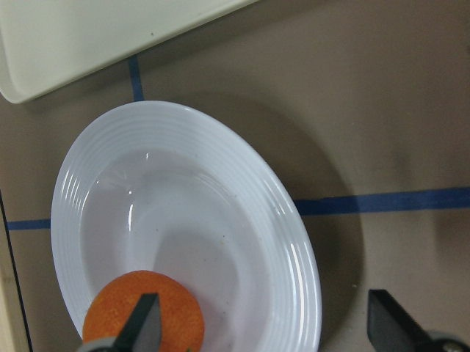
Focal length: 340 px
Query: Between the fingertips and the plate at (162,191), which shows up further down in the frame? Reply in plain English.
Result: In the frame, the fingertips appear further down.
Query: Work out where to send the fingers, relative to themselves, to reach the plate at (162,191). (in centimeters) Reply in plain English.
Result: The gripper-frame move from the fingertips to the plate at (162,191) is 6.5 centimeters to the left, 3.7 centimeters up and 8.8 centimeters forward.
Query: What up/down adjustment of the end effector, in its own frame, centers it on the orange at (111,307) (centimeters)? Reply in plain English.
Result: The up/down offset of the orange at (111,307) from the tool axis, in the gripper frame, is 2.8 centimeters down.
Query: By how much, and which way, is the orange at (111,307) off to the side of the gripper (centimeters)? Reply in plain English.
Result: The left/right displacement of the orange at (111,307) relative to the tool tip is 8.8 centimeters to the left.
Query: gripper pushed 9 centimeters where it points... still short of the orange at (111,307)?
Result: no
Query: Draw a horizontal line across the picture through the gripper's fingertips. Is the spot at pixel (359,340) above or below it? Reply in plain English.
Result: The spot at pixel (359,340) appears below the gripper's fingertips in the picture.
